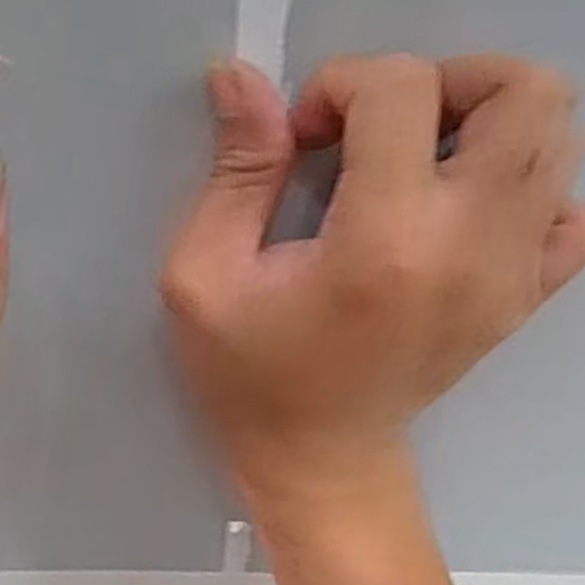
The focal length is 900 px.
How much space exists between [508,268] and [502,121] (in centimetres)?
4.1

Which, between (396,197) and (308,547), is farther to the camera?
(308,547)

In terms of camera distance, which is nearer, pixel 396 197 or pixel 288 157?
pixel 396 197

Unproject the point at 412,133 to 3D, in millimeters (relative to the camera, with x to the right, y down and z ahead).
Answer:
(29, -38, 225)

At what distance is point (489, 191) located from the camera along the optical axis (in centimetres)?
23.2

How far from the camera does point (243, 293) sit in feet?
0.786

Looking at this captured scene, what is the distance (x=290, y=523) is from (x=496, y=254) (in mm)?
97

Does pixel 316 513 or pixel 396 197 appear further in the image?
pixel 316 513

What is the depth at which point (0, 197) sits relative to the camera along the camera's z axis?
188mm

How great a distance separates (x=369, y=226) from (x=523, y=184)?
43 mm

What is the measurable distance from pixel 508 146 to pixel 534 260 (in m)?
0.041

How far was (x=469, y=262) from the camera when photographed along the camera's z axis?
236 millimetres

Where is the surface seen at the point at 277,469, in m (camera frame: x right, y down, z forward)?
(-0.004, 0.051, 0.259)

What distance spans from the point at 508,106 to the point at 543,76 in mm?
11

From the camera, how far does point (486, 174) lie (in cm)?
23.2

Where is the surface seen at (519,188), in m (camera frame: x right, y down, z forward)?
(0.057, -0.026, 0.234)

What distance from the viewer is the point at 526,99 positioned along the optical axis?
8.99 inches

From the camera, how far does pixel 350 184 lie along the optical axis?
228mm

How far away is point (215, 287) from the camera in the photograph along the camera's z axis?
0.243 meters

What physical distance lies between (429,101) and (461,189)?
24 mm

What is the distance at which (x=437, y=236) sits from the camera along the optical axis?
0.749 ft
